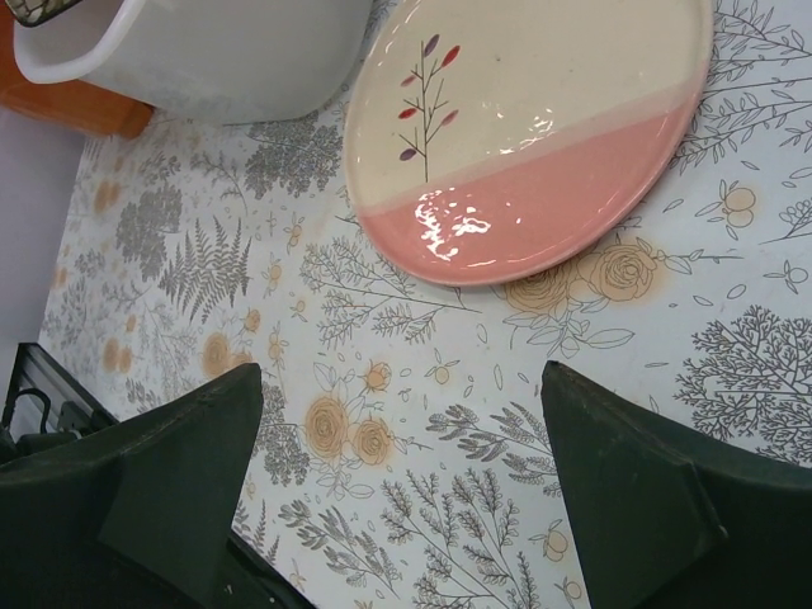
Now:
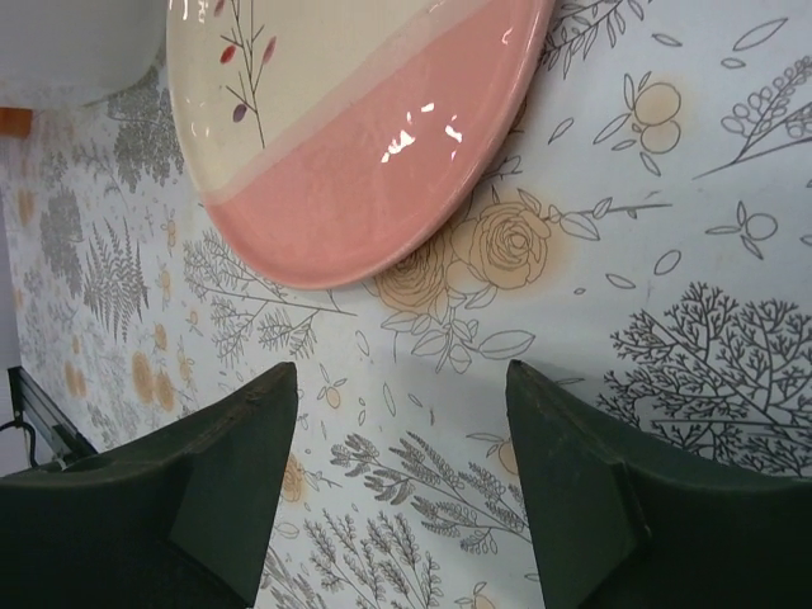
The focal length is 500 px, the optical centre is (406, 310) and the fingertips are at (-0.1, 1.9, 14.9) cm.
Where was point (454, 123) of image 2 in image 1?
[601, 189]
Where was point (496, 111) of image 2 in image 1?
[637, 186]
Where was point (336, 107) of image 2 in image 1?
[502, 165]
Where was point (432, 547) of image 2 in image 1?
[515, 495]
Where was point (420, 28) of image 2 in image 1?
[584, 128]
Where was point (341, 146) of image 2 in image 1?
[499, 191]
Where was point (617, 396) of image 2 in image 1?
[691, 375]
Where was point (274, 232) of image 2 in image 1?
[418, 242]
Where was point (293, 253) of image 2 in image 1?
[433, 258]
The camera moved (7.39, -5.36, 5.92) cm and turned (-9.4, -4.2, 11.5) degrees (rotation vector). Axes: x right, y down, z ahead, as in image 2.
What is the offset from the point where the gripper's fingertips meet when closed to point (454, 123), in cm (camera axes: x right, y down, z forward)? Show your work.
Match in image 1: (601, 189)
Lens distortion: small
Without the rotation = (601, 189) rotated by (9.4, 4.2, -11.5) degrees = (619, 48)
Parallax in x = 619 - 454 = 165 px
Pixels from centre = 619 - 406 = 213 px
Depth = (focal length * move right - pixels from centre * move ahead) / parallax = (500 * 7.39 - 213 * 5.92) / 165 = (3695 - 1260.96) / 165 = 2434.04 / 165 = 14.8 cm
Right of the camera = (x - centre x) * depth / focal length = (454 - 406) * 14.8 / 500 = 1.4 cm
Down from the camera = (y - centre y) * depth / focal length = (123 - 310) * 14.8 / 500 = -5.5 cm
Offset = (right, down, depth) - fingertips = (1.4, -5.5, 14.8) - (-0.1, 1.9, 14.9) = (1.5, -7.4, -0.1) cm
Between the fingers? no
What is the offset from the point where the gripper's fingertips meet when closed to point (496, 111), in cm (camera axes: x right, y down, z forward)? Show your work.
Match in image 1: (637, 186)
Lens distortion: small
Without the rotation = (637, 186) rotated by (9.4, 4.2, -11.5) degrees = (659, 35)
Parallax in x = 659 - 496 = 163 px
Pixels from centre = 659 - 406 = 253 px
Depth = (focal length * move right - pixels from centre * move ahead) / parallax = (500 * 7.39 - 253 * 5.92) / 163 = (3695 - 1497.76) / 163 = 2197.24 / 163 = 13.5 cm
Right of the camera = (x - centre x) * depth / focal length = (496 - 406) * 13.5 / 500 = 2.4 cm
Down from the camera = (y - centre y) * depth / focal length = (111 - 310) * 13.5 / 500 = -5.4 cm
Offset = (right, down, depth) - fingertips = (2.4, -5.4, 13.5) - (-0.1, 1.9, 14.9) = (2.5, -7.3, -1.4) cm
Between the fingers? no
